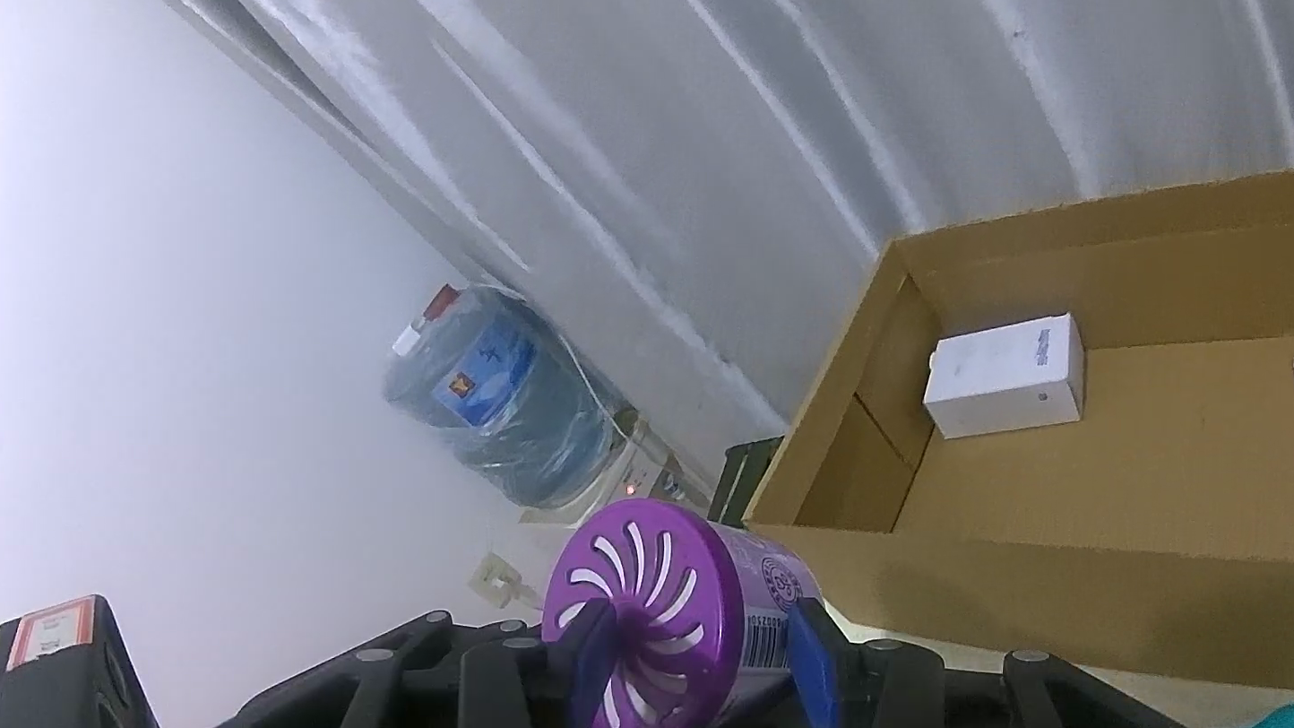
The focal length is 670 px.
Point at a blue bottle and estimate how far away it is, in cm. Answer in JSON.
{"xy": [480, 366], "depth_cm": 102.8}
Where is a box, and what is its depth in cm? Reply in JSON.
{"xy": [1003, 378], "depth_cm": 36.7}
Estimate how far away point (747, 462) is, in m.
1.040
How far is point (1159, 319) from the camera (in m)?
0.327
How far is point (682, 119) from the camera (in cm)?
59.2
